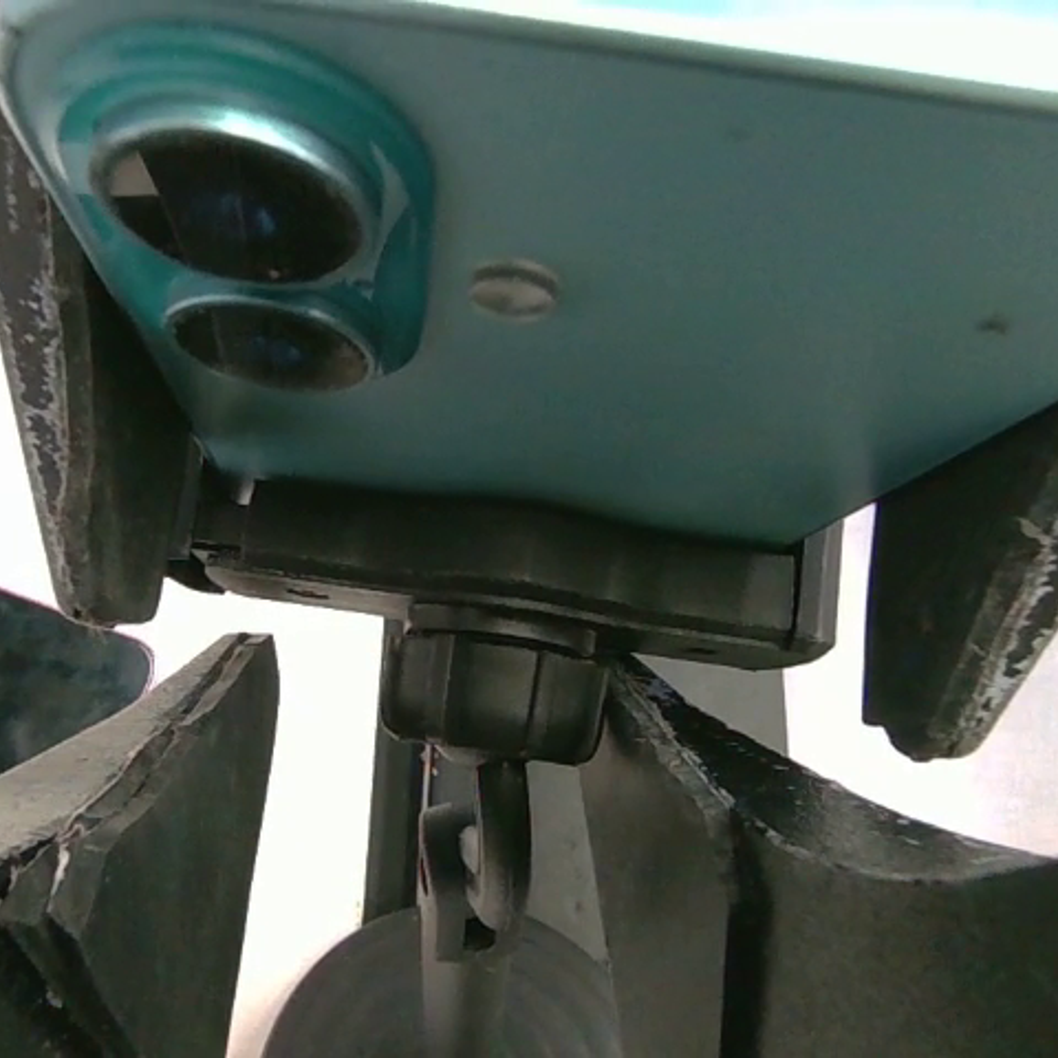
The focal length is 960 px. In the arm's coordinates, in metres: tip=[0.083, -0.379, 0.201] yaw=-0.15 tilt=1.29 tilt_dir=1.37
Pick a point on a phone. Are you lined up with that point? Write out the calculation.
Phone: pixel (719, 265)
Spot straight below the gripper: (338, 814)
Gap right in the picture ≈ 0.003 m
Gap up in the picture ≈ -0.003 m
Picture right, in the arm's axes = (cos(yaw), sin(yaw)) = (cos(-0.15), sin(-0.15)) = (0.989, -0.149)
Picture up, in the arm's axes = (-sin(yaw), cos(yaw)) = (0.149, 0.989)
Move = gap right × picture right + gap up × picture up = 0.003 × (0.989, -0.149) + (-0.003) × (0.149, 0.989) = (0.003, -0.003) m
New position = tip + move = (0.083, -0.379) + (0.003, -0.003) = (0.086, -0.382) m
Length of the move = √(0.003² + (-0.003)²) = 0.004 m
Lined up (within 0.02 m)? 0.004 < 0.02, so yes
